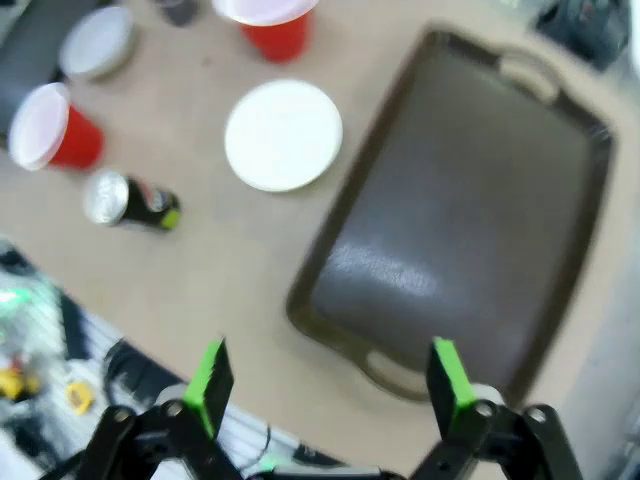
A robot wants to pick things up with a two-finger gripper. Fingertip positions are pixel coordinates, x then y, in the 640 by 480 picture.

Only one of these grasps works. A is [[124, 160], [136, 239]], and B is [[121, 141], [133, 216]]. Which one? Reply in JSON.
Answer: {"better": "A", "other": "finger_hits_object"}

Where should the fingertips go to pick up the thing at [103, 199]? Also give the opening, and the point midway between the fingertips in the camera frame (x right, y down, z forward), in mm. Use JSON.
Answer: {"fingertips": [[114, 236], [133, 166]], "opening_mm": 71, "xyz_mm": [-193, -45, 317]}

